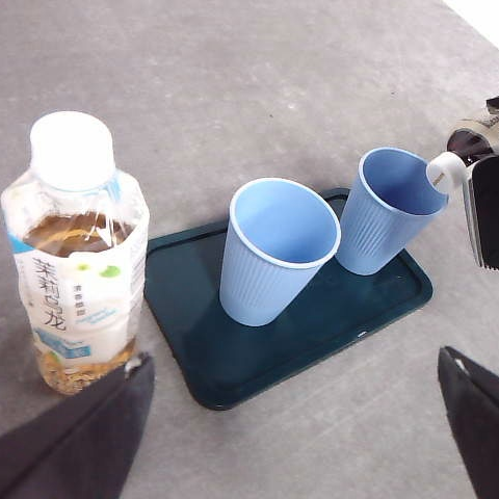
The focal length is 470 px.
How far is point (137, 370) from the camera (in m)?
0.111
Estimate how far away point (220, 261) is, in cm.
43.4
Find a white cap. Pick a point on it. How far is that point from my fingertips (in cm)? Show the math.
Where the fingertips would meet: at (301, 363), depth ≈ 12.3 cm
White cap: at (72, 140), depth ≈ 19.9 cm
Ahead = object depth − fingertip depth = 19.9 − 12.3 = 7.6 cm
Right of the fingertips ≈ -9.6 cm
Down from the fingertips ≈ -7.5 cm
Straight-line distance = √(ahead² + right² + down²) = √(7.6² + (-9.6)² + (-7.5)²) = 14.4 cm
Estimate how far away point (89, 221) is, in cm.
21.4
